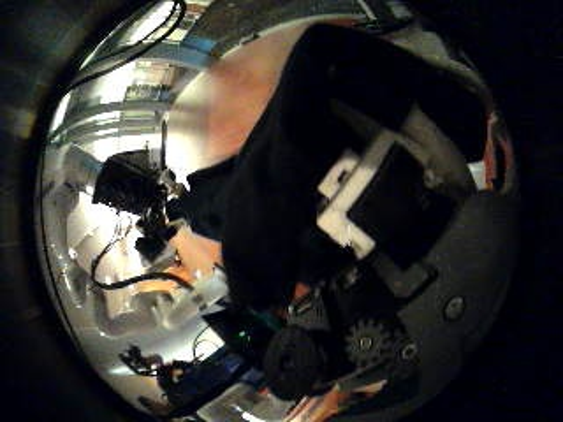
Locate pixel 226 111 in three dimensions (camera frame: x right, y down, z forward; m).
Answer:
(-0.108, -0.204, 0.233)

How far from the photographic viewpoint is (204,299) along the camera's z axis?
1.392 feet

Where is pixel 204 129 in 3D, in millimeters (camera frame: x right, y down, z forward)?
(-190, -207, 291)

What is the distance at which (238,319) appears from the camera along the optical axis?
20.27 inches

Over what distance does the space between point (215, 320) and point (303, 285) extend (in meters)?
0.55

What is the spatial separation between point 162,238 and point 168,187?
0.11 metres

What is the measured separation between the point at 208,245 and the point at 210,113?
0.39 metres

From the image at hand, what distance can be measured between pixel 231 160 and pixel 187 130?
0.31m

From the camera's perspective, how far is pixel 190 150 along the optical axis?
35.8cm

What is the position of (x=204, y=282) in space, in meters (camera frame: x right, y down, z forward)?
(-0.325, 0.336, 0.503)

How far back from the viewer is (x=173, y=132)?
0.47 meters

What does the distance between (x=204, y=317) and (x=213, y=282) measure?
0.18m

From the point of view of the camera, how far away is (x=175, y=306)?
13.49 inches

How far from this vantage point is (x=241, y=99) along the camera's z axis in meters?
0.20

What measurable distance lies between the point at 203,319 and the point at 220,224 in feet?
1.70

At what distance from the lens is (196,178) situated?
0.951 feet

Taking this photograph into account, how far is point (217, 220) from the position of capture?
28.4cm

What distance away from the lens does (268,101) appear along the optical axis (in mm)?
173
